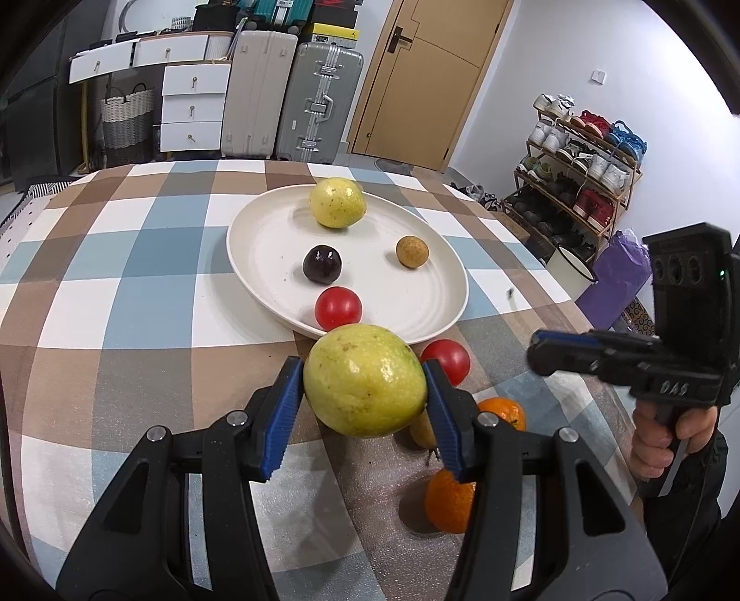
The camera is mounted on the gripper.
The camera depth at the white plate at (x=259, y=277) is one hundred ninety-five millimetres.
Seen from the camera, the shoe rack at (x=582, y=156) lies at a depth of nine hundred seventy-six millimetres.
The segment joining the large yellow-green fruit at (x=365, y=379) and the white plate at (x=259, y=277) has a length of one hundred thirty-one millimetres.
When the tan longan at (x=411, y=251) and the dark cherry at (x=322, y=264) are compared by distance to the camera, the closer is the dark cherry.
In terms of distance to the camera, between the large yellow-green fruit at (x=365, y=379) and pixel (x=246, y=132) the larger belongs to pixel (x=246, y=132).
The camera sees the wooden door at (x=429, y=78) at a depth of one thousand six hundred twenty-five millimetres.
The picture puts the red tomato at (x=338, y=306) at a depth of one hundred sixty-three millimetres.
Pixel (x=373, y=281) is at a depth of two hundred twenty-nine millimetres.
